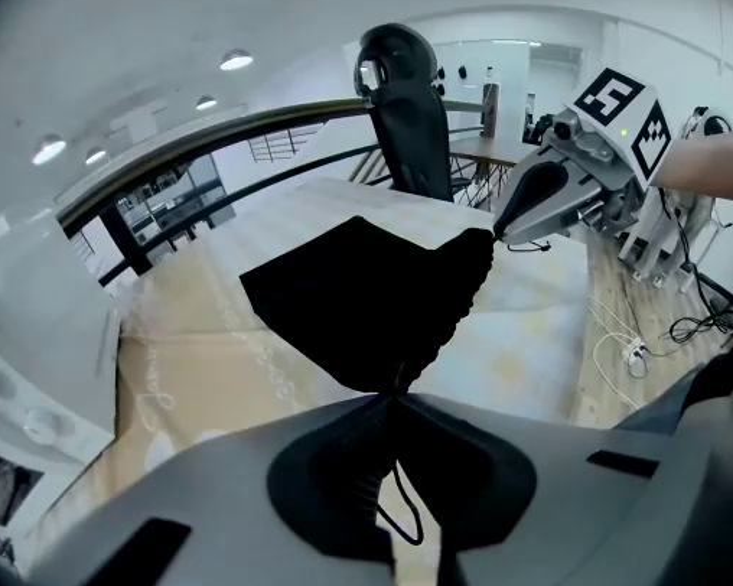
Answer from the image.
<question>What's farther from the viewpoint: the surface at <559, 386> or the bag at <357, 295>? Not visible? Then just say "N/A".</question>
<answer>The bag at <357, 295></answer>
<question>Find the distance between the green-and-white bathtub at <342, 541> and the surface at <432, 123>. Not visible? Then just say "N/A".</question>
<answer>N/A</answer>
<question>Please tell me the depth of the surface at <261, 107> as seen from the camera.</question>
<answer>4007mm</answer>
